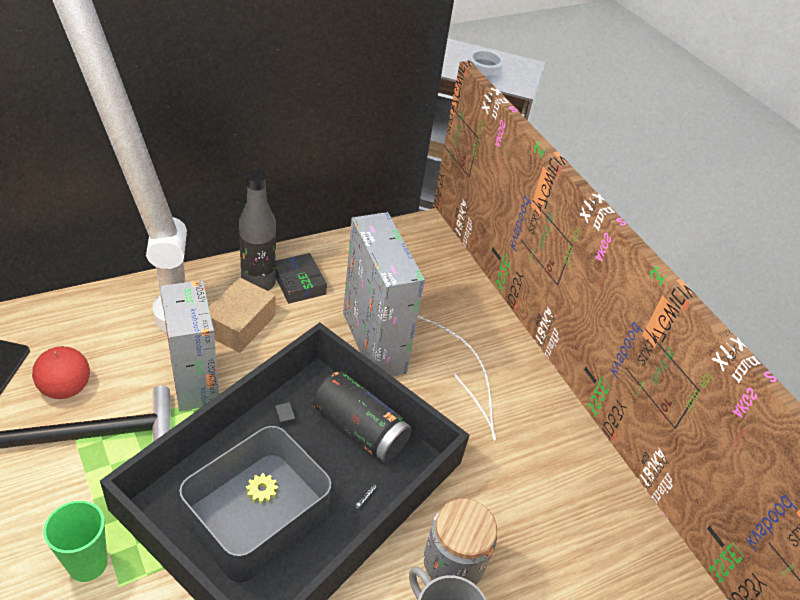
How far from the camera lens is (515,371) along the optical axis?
1.312 metres

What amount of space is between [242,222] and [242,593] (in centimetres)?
57.4

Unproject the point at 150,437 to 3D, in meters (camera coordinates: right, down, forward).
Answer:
(-0.364, 0.200, 1.141)

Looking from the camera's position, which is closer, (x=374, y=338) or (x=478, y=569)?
(x=478, y=569)

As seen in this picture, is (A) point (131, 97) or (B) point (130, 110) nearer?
(B) point (130, 110)

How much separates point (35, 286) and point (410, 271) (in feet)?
2.390

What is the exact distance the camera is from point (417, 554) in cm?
106.3

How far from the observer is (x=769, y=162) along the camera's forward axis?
10.985ft

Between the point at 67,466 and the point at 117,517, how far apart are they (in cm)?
11.9

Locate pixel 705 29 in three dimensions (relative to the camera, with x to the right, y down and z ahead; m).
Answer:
(1.510, -1.337, 3.870)

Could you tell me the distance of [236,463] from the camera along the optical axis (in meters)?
1.086

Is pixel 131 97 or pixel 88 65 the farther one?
pixel 131 97

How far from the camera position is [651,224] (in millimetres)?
2948

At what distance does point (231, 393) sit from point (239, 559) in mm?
250

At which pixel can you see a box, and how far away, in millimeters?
(300, 278), 1366 millimeters

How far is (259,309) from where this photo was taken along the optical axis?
127.1 centimetres

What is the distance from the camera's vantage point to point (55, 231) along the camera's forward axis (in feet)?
4.435

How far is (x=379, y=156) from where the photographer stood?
5.112 feet
